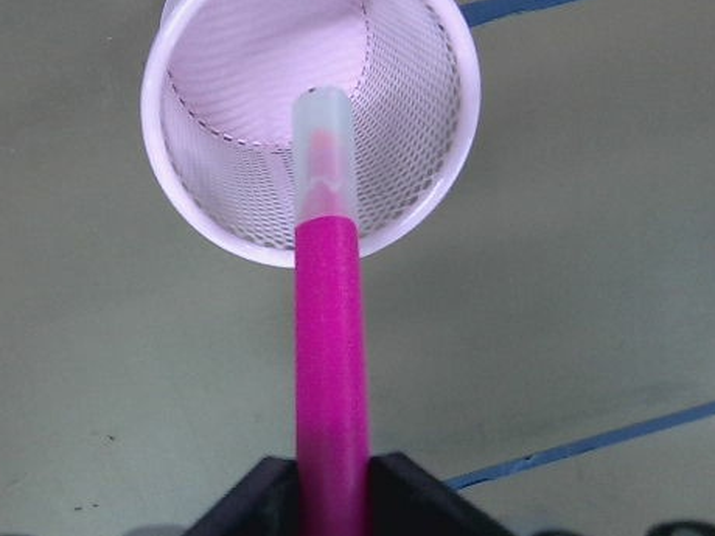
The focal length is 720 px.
The gap from the gripper tips to the pink pen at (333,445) is around 2.1 centimetres.
